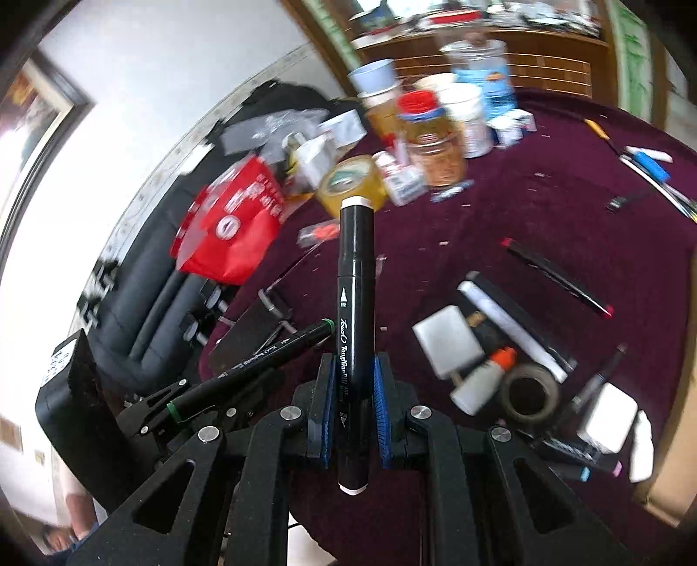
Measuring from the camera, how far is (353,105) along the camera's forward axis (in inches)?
43.59

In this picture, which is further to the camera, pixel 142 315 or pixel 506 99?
pixel 142 315

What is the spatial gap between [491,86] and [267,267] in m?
0.489

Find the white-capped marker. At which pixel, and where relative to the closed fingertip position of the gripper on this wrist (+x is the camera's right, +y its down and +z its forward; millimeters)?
(355, 283), offset (1, -41, -17)

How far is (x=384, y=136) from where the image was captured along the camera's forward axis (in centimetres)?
37.1

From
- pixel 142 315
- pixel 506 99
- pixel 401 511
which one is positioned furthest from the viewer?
pixel 142 315

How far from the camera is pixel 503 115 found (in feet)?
1.037

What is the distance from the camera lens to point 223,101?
106.1cm

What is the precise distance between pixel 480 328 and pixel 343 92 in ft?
5.824

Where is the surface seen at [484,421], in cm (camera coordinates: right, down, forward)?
(12.2, 11.6, 20.2)

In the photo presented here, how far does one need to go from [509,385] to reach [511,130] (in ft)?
1.254

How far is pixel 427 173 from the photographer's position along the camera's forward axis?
0.336 metres

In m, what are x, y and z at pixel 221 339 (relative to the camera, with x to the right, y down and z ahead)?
(-0.209, 0.073, 0.393)

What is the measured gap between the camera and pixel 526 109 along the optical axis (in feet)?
1.138

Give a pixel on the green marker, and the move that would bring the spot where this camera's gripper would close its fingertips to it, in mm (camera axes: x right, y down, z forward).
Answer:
[262,364], offset (-63, 13, 48)

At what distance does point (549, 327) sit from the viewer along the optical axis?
0.209m

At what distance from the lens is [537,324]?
0.208m

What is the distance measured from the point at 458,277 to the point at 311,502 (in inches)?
11.86

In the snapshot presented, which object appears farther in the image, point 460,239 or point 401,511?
point 460,239
